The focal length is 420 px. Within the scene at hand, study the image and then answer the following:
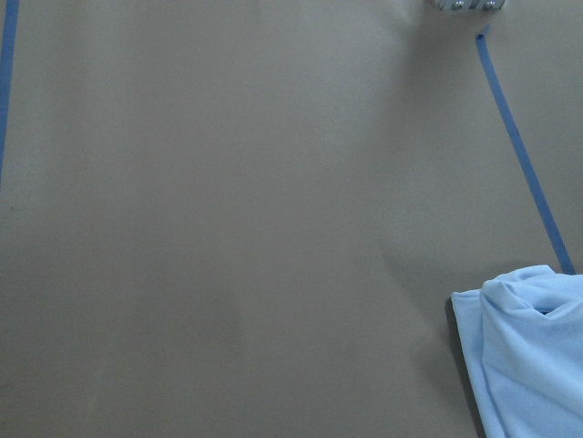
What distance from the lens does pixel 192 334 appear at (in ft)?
0.876

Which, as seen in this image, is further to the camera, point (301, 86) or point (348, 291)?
point (301, 86)

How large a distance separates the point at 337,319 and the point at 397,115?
0.176m

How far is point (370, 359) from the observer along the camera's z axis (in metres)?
0.274

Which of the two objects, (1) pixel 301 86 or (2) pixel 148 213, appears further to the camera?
(1) pixel 301 86

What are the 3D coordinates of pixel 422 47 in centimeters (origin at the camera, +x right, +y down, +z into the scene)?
(11.7, -15.6, 38.0)

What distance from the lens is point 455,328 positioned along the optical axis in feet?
0.947

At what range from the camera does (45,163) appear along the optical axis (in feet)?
0.976

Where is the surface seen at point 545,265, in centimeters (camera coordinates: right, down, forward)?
(18.3, 3.2, 30.6)

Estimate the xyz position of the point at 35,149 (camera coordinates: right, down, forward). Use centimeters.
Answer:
(-18.3, -5.1, 30.1)

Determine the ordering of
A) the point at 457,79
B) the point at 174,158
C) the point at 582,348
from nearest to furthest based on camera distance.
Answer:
the point at 582,348 → the point at 174,158 → the point at 457,79

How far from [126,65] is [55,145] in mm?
86

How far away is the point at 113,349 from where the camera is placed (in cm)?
25.8

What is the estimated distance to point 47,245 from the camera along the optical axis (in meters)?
0.277

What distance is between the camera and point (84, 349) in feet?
0.841

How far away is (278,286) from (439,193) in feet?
0.475

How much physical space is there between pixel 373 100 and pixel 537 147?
144 millimetres

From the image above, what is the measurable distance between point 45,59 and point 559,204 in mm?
421

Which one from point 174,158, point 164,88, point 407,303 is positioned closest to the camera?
point 407,303

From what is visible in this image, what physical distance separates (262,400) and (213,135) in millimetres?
190

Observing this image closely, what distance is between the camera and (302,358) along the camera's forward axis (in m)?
0.269

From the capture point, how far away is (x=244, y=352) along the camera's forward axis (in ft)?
0.874

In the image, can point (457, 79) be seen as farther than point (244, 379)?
Yes
